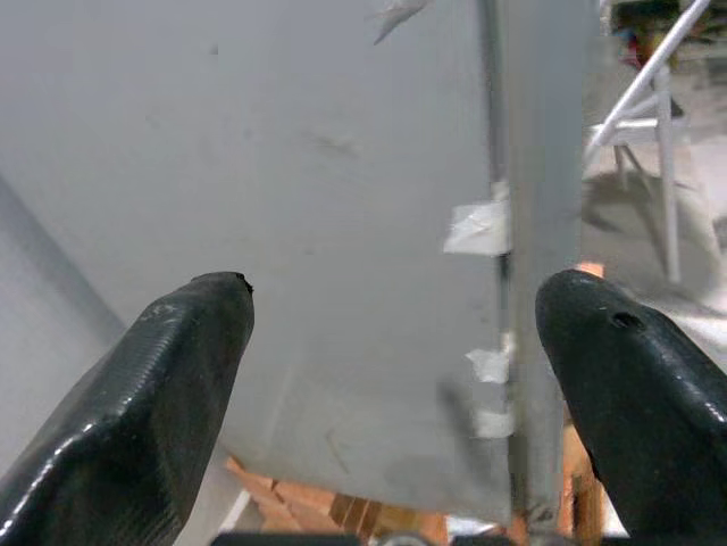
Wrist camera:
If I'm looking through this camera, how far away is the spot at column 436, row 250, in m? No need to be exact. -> The depth is 0.27 metres.
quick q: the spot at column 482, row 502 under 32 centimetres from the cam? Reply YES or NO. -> NO
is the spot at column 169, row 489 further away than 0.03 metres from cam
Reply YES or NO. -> YES
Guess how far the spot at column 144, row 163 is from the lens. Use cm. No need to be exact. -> The camera is 30 centimetres from the spot at column 144, row 163.
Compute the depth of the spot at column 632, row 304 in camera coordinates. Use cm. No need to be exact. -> Around 8 centimetres.
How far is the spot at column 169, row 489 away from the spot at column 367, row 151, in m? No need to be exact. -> It comes to 0.20 metres.
